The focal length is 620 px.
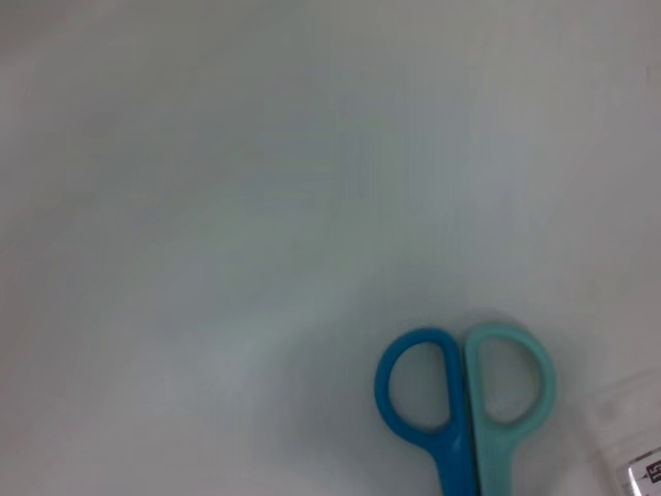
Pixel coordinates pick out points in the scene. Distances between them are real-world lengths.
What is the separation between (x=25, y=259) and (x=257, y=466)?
0.325 feet

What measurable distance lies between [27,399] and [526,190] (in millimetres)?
169

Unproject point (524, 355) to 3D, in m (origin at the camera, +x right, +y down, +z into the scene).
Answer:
(0.057, 0.032, 0.191)

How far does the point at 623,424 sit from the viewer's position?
18.6 centimetres

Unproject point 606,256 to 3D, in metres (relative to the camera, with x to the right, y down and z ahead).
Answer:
(0.082, 0.002, 0.192)

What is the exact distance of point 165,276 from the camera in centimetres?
19.9

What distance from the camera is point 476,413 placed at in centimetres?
18.6

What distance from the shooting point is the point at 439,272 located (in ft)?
0.638

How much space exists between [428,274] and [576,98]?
7.2 centimetres

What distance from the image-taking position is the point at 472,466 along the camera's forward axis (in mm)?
183

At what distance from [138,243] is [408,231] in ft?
0.283

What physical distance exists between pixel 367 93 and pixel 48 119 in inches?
4.13

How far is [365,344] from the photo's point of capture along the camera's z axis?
19.4 cm

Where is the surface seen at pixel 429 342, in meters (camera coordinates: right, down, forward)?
(0.028, 0.029, 0.193)

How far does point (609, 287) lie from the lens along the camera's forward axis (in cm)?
19.1

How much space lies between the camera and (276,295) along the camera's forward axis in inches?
7.75

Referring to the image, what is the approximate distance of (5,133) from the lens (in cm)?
20.7

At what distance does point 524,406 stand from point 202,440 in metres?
0.098
